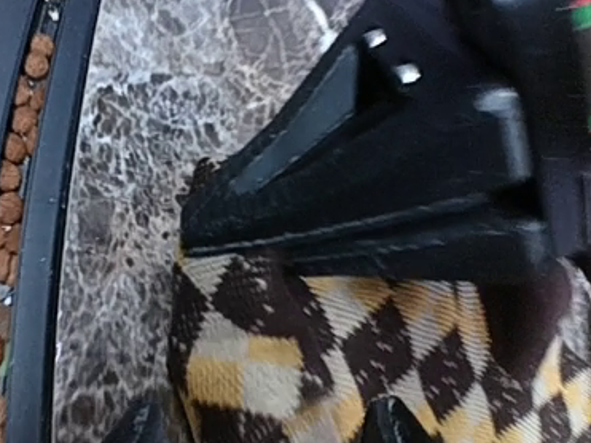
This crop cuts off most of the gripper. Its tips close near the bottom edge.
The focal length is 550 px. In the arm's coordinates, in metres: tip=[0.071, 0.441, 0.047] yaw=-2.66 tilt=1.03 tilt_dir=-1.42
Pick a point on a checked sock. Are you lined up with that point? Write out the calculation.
Checked sock: at (394, 344)
Going straight down, the gripper lands at: (200, 422)
Error right in the image ~ 0.058 m
Error up in the image ~ 0.022 m
Image right, in the arm's axes = (cos(yaw), sin(yaw)) = (cos(-2.66), sin(-2.66)) = (-0.886, -0.463)
Image up, in the arm's axes = (-sin(yaw), cos(yaw)) = (0.463, -0.886)
Move = error right * image right + error up * image up = 0.058 * (-0.886, -0.463) + 0.022 * (0.463, -0.886) = (-0.041, -0.046) m
Goal = tip + move = (0.071, 0.441) + (-0.041, -0.046) = (0.030, 0.395) m
Distance to move = sqrt((-0.041)**2 + (-0.046)**2) = 0.062 m
Lined up (within 0.02 m)? 0.062 >= 0.02, so no
